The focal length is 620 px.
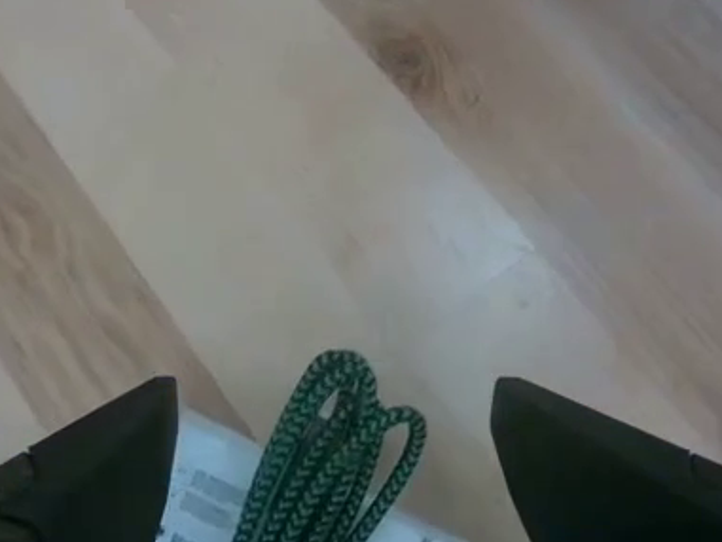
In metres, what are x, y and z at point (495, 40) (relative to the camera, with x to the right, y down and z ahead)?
(0.036, -0.063, 0.177)

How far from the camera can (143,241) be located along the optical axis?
16.6cm

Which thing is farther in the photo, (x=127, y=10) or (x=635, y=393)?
(x=127, y=10)

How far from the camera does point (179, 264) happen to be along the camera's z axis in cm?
16.4

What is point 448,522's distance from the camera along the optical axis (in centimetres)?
15.1

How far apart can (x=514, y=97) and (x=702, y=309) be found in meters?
0.071

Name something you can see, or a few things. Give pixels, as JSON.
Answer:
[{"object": "braided cord", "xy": [306, 470]}]

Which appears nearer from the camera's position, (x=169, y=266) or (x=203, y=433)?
(x=203, y=433)

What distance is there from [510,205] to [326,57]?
2.58 inches

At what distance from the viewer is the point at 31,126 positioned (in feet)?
0.567

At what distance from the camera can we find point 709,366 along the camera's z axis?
0.523 ft

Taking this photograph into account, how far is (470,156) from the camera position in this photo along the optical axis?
0.558 ft

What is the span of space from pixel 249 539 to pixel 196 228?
83 mm

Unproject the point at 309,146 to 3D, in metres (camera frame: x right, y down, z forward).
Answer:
(-0.015, -0.034, 0.171)

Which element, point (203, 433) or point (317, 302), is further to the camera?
point (317, 302)

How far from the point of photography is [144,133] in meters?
0.172

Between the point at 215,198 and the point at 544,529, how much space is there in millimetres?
117

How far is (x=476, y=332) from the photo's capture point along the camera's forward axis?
0.161 metres
